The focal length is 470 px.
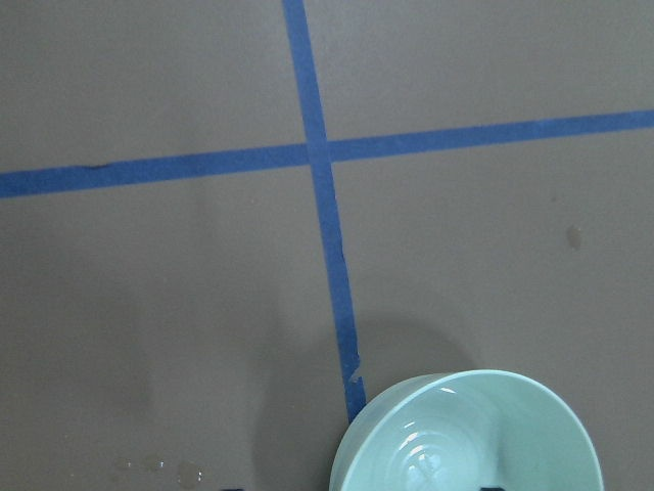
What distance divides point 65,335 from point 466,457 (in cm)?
18.9

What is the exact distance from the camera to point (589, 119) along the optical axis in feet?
0.84

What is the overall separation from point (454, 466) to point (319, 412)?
7.2 cm

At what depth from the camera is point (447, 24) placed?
237 millimetres

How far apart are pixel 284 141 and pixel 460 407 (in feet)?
0.49

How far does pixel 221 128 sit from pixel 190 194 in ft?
0.11

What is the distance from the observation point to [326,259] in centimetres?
21.9

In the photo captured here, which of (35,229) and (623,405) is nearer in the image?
(35,229)

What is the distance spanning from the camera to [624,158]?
26.4cm

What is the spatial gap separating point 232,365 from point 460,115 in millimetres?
163

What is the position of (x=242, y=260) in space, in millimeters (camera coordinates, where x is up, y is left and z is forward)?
(-6, 37, 209)

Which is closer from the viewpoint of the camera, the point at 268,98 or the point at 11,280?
the point at 11,280

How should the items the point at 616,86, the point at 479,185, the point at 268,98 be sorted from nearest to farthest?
the point at 268,98, the point at 479,185, the point at 616,86

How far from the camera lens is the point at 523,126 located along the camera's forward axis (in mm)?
247

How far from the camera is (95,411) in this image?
0.19 meters

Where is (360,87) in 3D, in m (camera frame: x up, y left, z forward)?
(0.076, -0.016, 0.225)

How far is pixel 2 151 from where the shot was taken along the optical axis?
7.34 inches

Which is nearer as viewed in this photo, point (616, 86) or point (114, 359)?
point (114, 359)

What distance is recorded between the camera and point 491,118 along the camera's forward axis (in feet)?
0.80

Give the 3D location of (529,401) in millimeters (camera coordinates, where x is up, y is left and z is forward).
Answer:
(-68, -89, 208)

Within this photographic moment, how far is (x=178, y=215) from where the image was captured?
0.665 feet

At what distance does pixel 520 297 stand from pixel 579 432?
69mm

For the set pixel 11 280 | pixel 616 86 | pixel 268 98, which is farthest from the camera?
pixel 616 86
